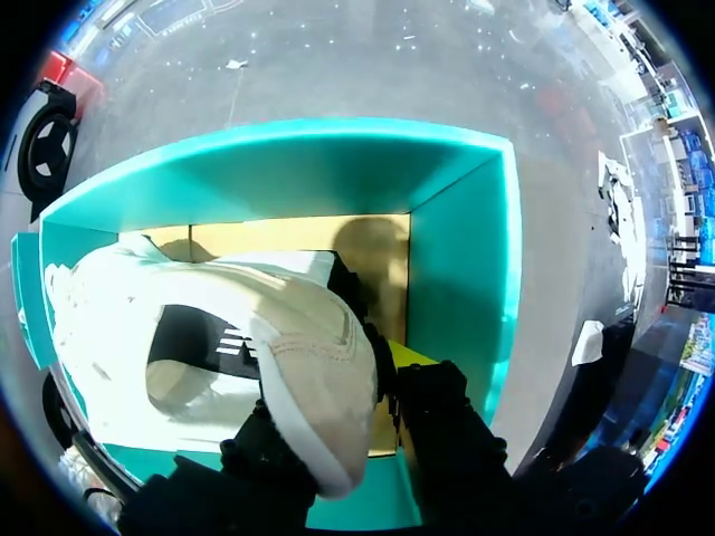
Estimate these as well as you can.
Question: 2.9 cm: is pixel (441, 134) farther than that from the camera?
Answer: yep

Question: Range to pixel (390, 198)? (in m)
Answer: 0.147 m from the camera.

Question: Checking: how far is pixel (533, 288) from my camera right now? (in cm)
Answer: Somewhere near 22.4 cm.

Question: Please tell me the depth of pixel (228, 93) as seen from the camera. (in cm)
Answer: Looks like 18.7 cm.

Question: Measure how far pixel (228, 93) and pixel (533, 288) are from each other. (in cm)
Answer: Close to 41.8 cm.

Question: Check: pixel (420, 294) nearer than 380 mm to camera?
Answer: yep

